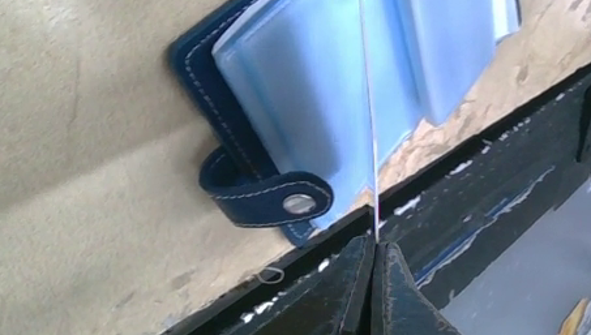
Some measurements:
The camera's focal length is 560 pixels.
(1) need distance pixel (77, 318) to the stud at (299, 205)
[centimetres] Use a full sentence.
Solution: The direct distance between pixel (77, 318) and the stud at (299, 205) works out to 7.4 centimetres.
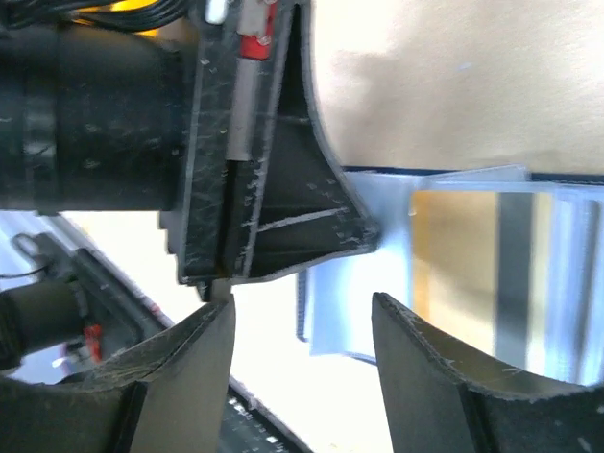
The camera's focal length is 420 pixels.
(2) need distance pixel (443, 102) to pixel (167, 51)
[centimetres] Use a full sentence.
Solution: The direct distance between pixel (443, 102) and pixel (167, 51) works out to 11.8 centimetres.
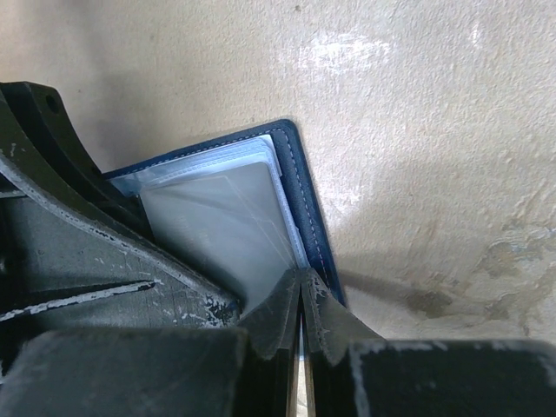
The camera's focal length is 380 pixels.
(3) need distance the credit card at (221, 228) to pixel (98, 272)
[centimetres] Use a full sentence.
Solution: The direct distance between the credit card at (221, 228) and pixel (98, 272) works out to 4.7 centimetres.
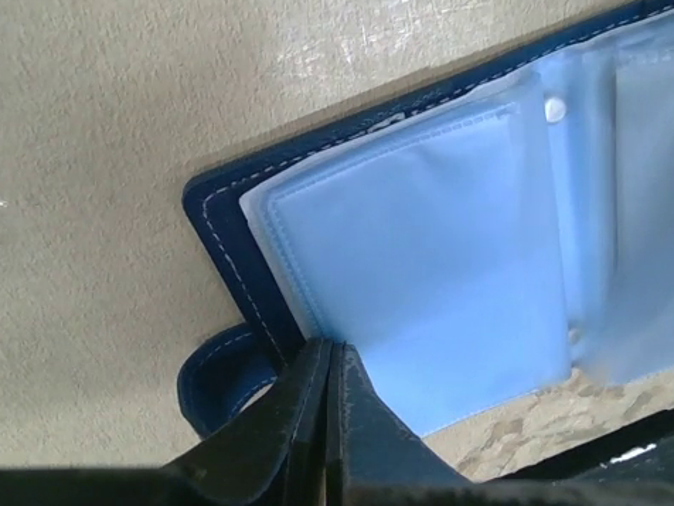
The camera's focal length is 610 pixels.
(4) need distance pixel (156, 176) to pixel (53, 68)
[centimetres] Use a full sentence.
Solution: The direct distance between pixel (156, 176) and pixel (53, 68) works out to 2.6 centimetres.
